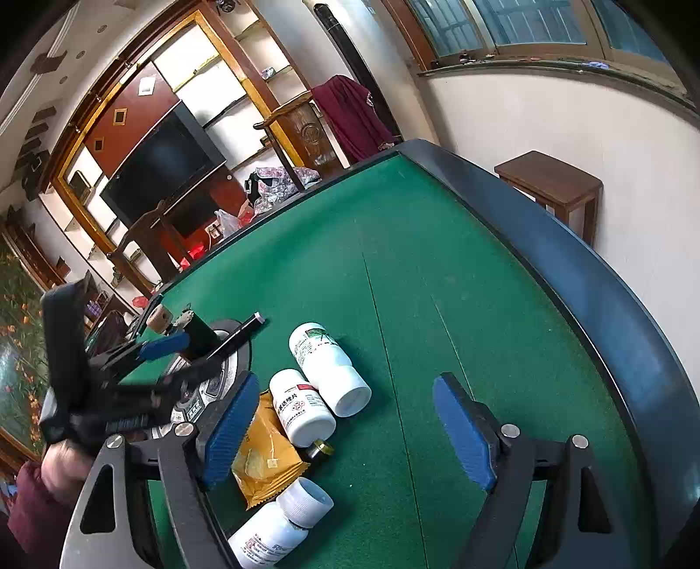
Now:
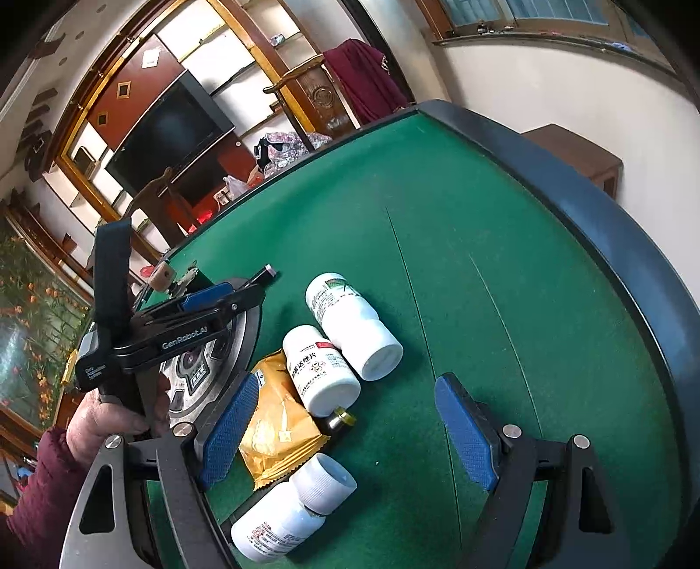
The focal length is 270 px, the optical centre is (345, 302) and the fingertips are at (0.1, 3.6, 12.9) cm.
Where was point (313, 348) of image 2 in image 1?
[295, 390]
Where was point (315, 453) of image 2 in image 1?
[297, 477]
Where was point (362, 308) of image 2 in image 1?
[336, 355]
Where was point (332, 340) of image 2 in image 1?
[311, 382]
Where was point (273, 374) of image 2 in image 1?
[261, 411]
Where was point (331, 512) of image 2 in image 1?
[313, 526]
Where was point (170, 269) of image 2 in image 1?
[167, 311]
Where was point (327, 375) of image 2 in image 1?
[306, 412]
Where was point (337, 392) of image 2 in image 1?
[315, 427]
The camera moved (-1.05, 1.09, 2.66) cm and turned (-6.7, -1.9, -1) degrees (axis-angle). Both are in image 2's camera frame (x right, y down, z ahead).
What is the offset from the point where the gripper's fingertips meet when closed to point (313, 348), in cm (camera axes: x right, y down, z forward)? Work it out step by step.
Match in image 1: (295, 390)
Lens distortion: small
Corrected for the turn = (295, 390) rotated by (6.7, 1.9, 1) degrees = (304, 355)
Disparity in x = 304 - 313 = -9 px, too small to triangulate
Depth ≈ 15.7 cm
Right of the camera = (x - centre x) * depth / focal length = (313 - 345) * 15.7 / 270 = -1.9 cm
Down from the camera = (y - centre y) * depth / focal length = (348 - 302) * 15.7 / 270 = 2.7 cm
Offset = (right, down, depth) - fingertips = (-1.9, 2.7, 15.7) - (0.1, 3.6, 12.9) = (-2.0, -0.9, 2.8) cm
Is that point where the fingertips would close? no
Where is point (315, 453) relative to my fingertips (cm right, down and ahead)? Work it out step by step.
Match in image 1: (297, 477)
Lens distortion: too large to triangulate
Depth ≈ 13.3 cm
Right of the camera ≈ -1.7 cm
Down from the camera ≈ 8.4 cm
Offset = (right, down, depth) - fingertips = (-1.7, 8.4, 13.3) - (0.1, 3.6, 12.9) = (-1.8, 4.8, 0.4) cm
Is that point where the fingertips would close? no
